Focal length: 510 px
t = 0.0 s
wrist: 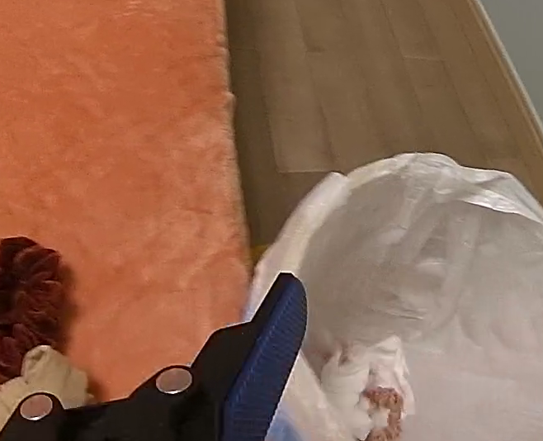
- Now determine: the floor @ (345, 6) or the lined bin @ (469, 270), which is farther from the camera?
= floor
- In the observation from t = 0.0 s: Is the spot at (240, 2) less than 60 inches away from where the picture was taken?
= Yes.
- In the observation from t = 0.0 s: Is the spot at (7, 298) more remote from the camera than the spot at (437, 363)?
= No.
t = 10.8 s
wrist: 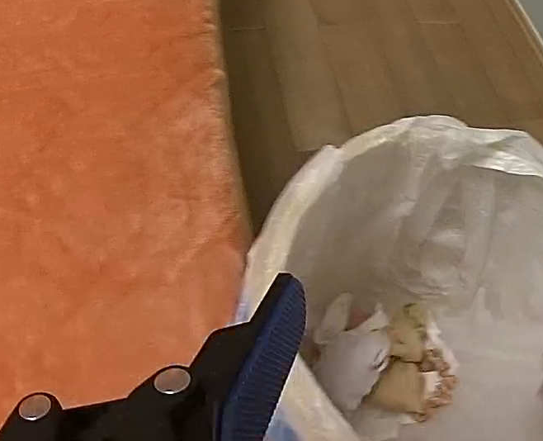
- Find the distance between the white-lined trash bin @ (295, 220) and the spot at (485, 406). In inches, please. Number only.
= 10.0
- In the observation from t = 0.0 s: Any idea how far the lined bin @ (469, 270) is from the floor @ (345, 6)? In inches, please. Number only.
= 37.5
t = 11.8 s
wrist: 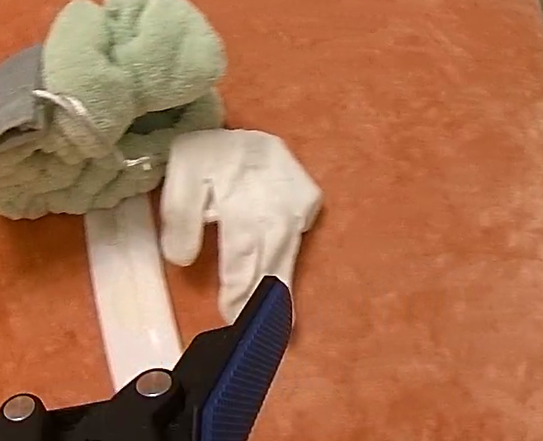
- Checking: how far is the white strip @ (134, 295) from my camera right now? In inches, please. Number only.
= 10.9
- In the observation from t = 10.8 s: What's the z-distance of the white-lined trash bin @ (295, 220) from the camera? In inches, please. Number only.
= 11.2
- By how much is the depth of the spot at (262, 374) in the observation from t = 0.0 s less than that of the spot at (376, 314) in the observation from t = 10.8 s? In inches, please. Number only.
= 14.5
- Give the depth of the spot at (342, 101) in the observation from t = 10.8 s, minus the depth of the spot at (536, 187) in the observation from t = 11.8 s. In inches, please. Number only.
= 25.8
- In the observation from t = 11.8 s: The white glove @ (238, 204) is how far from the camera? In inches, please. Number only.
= 10.3
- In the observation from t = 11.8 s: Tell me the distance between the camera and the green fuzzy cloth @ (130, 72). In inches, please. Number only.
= 9.1
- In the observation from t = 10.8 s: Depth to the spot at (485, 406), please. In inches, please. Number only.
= 15.5
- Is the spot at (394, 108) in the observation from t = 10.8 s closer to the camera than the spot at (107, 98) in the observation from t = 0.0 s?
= No.
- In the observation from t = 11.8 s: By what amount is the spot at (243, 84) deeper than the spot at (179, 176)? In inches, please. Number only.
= 2.8
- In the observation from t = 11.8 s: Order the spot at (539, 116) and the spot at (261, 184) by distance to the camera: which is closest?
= spot at (261, 184)
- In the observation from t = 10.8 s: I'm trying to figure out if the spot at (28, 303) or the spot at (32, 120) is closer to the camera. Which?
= spot at (28, 303)
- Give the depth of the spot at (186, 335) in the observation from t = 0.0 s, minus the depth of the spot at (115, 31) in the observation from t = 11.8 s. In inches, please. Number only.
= 3.1
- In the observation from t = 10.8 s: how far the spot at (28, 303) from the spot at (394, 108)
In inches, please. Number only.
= 33.2
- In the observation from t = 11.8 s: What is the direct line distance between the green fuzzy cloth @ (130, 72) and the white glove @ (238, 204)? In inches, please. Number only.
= 3.4
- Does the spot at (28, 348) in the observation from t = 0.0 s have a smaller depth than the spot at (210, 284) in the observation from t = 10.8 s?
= Yes.
